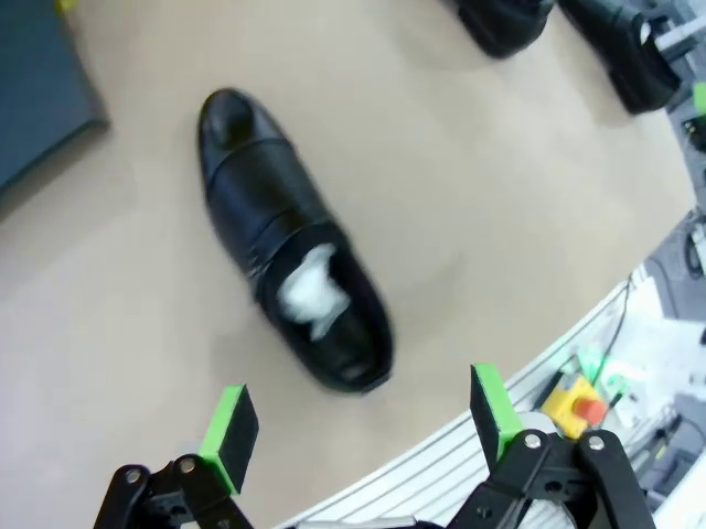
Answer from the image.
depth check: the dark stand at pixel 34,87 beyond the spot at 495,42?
no
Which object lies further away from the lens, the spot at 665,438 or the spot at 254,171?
the spot at 665,438
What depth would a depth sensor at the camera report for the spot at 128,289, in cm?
~31.5 cm
